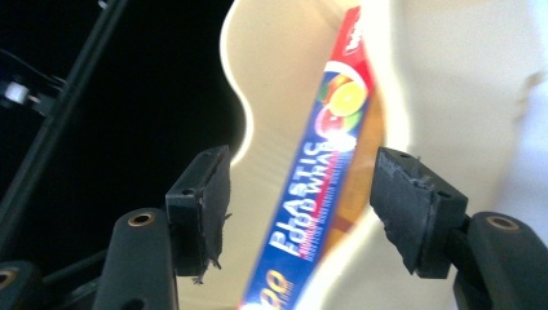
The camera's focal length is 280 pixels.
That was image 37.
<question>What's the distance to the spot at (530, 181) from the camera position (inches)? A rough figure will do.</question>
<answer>8 in</answer>
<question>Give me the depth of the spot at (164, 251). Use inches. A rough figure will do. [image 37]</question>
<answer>2 in</answer>
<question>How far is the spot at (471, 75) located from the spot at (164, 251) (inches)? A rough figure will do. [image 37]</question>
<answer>7 in</answer>
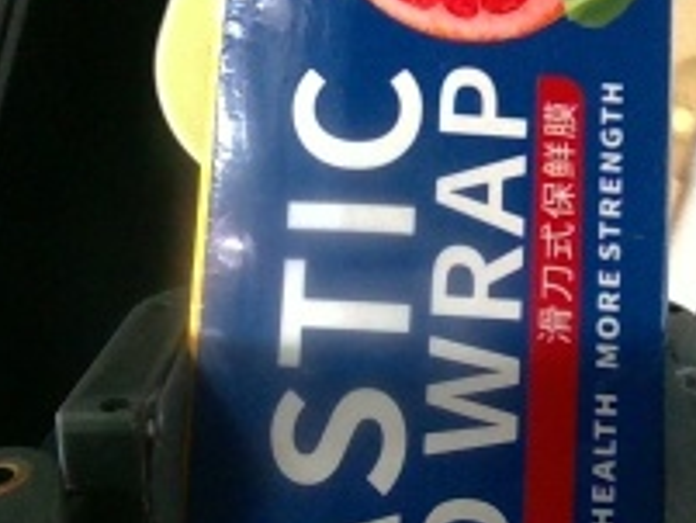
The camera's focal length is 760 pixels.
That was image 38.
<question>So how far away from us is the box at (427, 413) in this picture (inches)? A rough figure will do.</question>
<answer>3 in</answer>
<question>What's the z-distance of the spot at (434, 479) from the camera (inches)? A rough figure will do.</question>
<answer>3 in</answer>
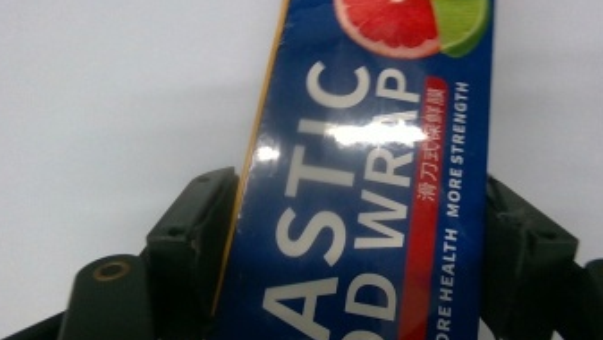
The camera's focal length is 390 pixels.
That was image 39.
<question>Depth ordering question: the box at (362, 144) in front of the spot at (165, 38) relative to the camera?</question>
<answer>yes</answer>
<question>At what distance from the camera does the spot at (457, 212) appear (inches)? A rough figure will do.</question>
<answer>3 in</answer>
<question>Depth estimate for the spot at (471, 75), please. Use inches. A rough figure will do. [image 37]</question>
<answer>6 in</answer>
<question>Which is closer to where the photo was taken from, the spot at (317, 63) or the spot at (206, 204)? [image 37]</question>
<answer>the spot at (206, 204)</answer>
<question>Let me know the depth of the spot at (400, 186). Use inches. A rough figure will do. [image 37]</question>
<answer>3 in</answer>
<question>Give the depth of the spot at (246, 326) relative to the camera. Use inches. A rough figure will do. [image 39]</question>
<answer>3 in</answer>
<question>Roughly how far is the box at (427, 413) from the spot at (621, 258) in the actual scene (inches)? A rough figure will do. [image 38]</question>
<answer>1 in</answer>
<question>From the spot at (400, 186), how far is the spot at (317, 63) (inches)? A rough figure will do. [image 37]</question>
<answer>9 in</answer>
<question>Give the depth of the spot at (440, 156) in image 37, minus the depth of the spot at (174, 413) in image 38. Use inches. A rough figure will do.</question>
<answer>3 in</answer>
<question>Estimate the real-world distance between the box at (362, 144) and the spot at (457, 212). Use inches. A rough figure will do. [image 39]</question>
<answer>1 in</answer>
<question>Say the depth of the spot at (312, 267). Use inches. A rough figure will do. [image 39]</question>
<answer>3 in</answer>
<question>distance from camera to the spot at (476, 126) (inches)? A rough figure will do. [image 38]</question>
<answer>3 in</answer>
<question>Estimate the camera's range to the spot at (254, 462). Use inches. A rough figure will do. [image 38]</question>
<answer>3 in</answer>
